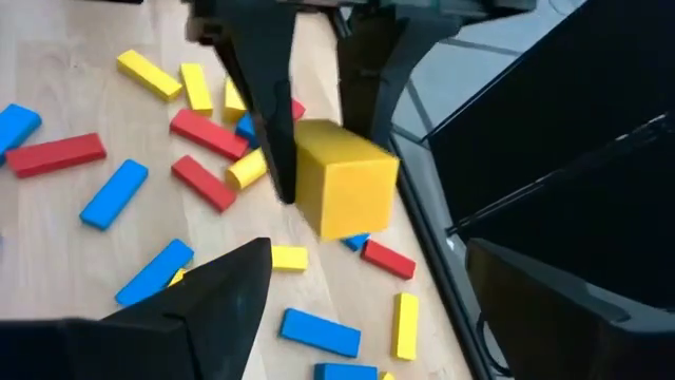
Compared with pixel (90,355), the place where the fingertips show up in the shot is higher.
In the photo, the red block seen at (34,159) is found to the left of the gripper.
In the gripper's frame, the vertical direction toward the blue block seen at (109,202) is down.
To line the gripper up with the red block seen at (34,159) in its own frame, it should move 306 millimeters left and 30 millimeters down.
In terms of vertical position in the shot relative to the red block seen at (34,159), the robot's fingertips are further down.
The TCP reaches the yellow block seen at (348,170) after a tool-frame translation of 7 millimeters left, 22 millimeters up and 16 millimeters forward.
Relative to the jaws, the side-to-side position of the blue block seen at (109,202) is 242 millimeters left.
